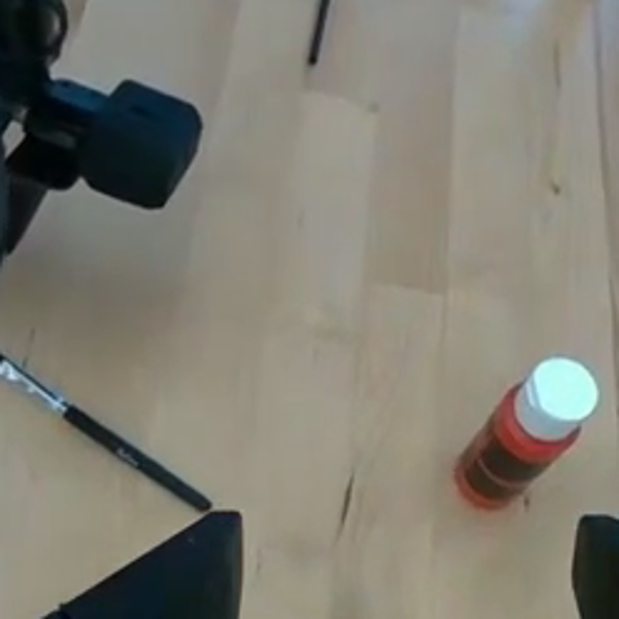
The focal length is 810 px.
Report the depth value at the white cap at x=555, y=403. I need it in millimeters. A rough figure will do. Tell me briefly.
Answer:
Approximately 306 millimetres.
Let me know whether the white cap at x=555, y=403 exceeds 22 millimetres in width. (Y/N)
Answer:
Y
